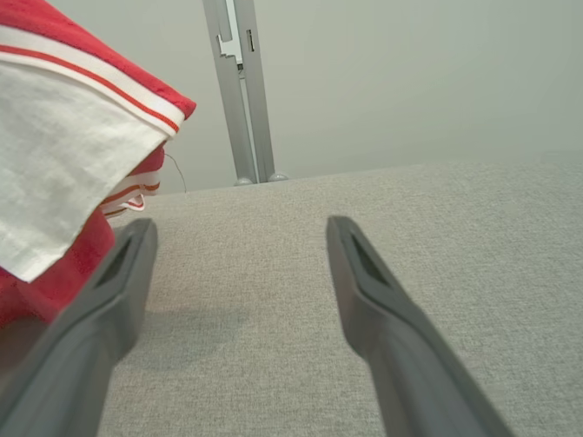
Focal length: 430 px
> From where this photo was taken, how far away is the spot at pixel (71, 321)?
0.075 m
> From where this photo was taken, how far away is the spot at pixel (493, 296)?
0.308 m
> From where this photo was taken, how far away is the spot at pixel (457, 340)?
0.280 m
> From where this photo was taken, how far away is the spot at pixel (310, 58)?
0.711 m
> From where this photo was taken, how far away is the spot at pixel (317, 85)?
0.733 m
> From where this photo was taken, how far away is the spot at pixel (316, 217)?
0.412 m
